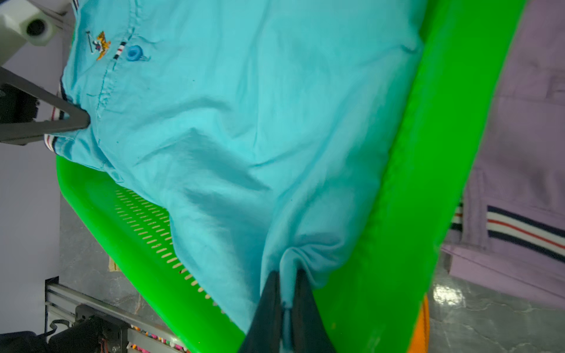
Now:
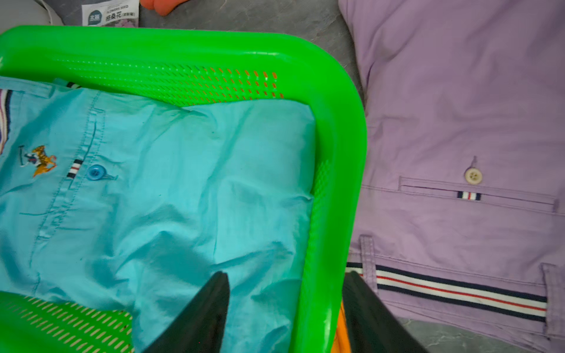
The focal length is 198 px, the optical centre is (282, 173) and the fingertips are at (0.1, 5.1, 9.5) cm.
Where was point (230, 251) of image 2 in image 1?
[275, 143]
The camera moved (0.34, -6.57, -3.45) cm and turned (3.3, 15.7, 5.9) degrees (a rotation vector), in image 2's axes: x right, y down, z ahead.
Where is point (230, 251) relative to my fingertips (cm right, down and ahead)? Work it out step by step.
Match in image 1: (275, 143)
Lens distortion: small, but non-square pixels can throw off triangulation
Depth by eye ≈ 17.0 cm
Right of the camera ≈ -4.4 cm
Down from the camera ≈ 6.2 cm
From the fingertips = (right, down, depth) − fingertips = (-4.4, 6.2, 17.0) − (0.1, 5.1, 9.5) = (-4.5, 1.1, 7.5) cm
Between the fingers? no
